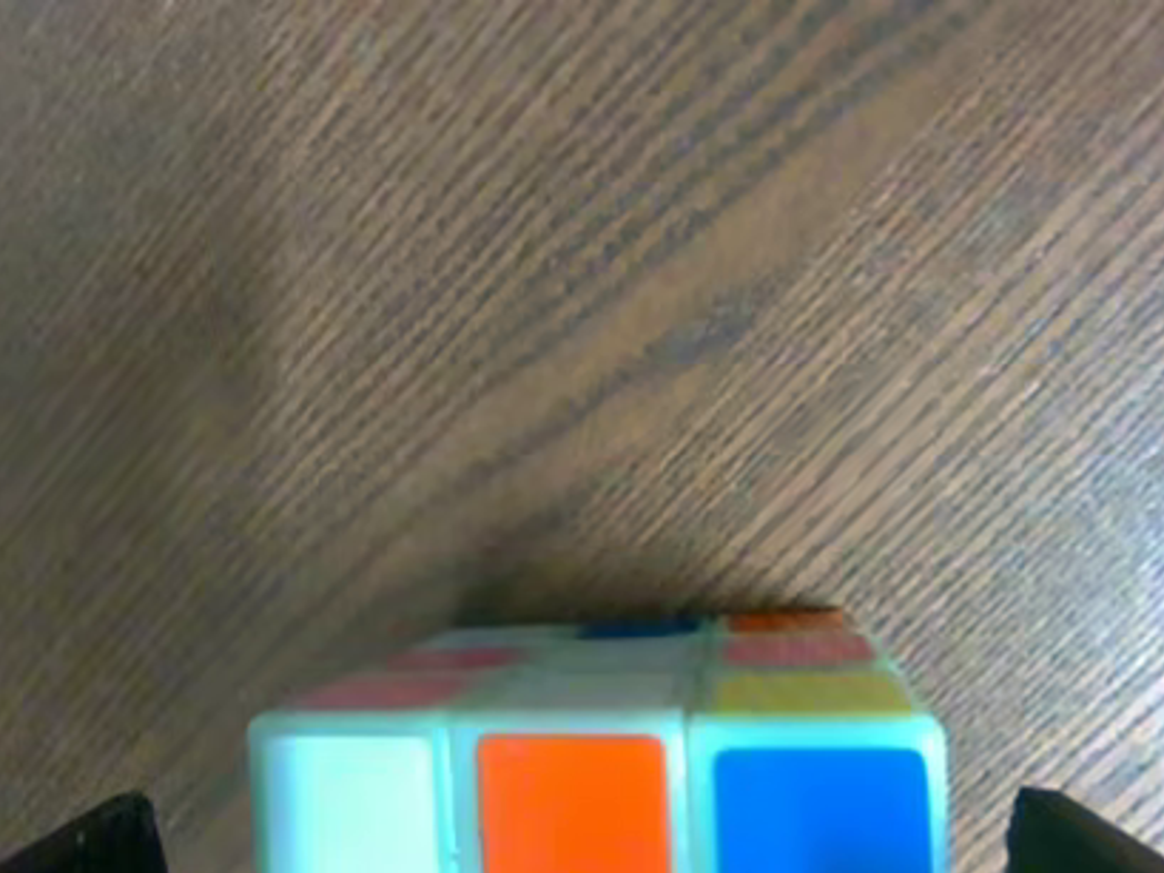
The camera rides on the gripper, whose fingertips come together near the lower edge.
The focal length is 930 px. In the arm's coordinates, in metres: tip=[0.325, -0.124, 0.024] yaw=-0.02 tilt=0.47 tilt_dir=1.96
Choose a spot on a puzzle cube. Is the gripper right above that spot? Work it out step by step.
Puzzle cube: at (818, 752)
Where the gripper would land: (559, 847)
Gap right in the image ≈ 0.025 m
Gap up in the image ≈ 0.017 m
Image right, in the arm's axes = (cos(yaw), sin(yaw)) = (cos(-0.02), sin(-0.02)) = (1.000, -0.020)
Image up, in the arm's axes = (-sin(yaw), cos(yaw)) = (0.020, 1.000)
Move = gap right · image right + gap up · image up = 0.025 · (1.000, -0.020) + 0.017 · (0.020, 1.000) = (0.025, 0.017) m
Target = tip + move = (0.325, -0.124) + (0.025, 0.017) = (0.350, -0.107) m
Length of the move = √(0.025² + 0.017²) = 0.030 m
Lined up (within 0.02 m)? 0.030 ≥ 0.02, so no
